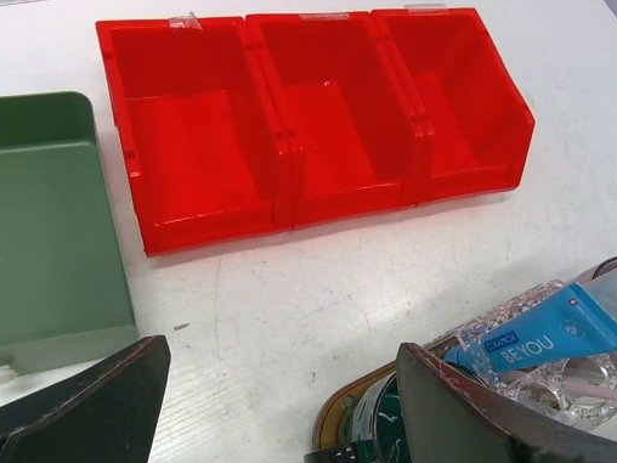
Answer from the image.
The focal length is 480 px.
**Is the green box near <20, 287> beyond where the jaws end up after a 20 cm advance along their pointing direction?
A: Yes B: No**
B

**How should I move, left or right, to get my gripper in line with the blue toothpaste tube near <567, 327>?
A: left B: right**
B

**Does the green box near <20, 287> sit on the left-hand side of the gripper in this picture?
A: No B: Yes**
B

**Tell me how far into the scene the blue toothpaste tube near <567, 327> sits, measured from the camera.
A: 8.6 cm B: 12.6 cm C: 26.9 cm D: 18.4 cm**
C

